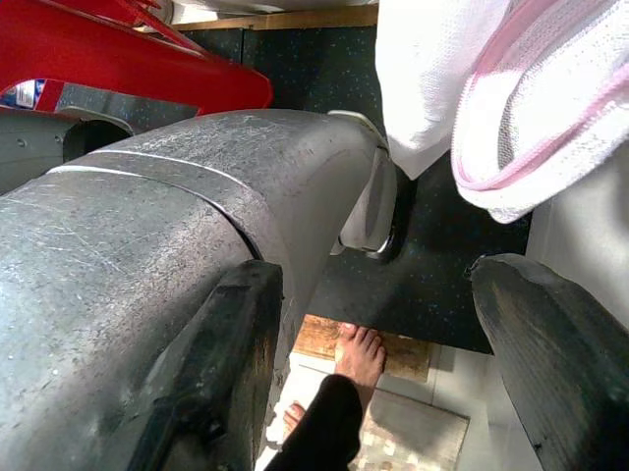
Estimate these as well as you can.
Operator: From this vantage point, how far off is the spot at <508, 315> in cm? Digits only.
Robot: 8.2
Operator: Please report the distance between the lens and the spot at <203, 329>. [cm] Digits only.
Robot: 6.6
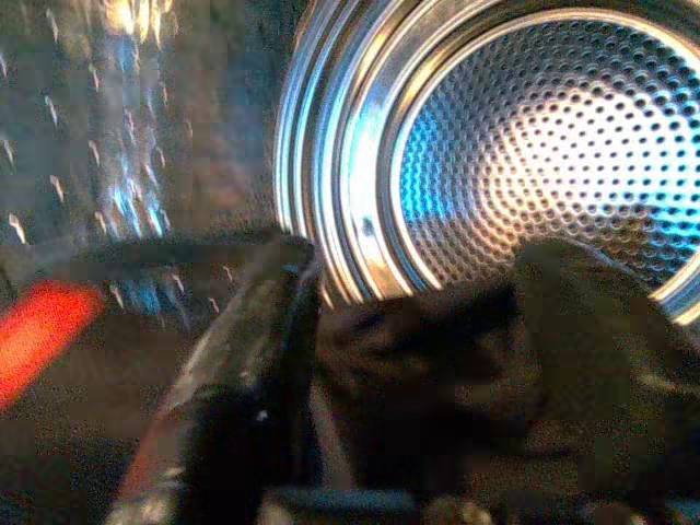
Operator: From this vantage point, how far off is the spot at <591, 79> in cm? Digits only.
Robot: 44.0
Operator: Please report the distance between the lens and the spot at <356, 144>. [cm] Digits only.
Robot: 56.1
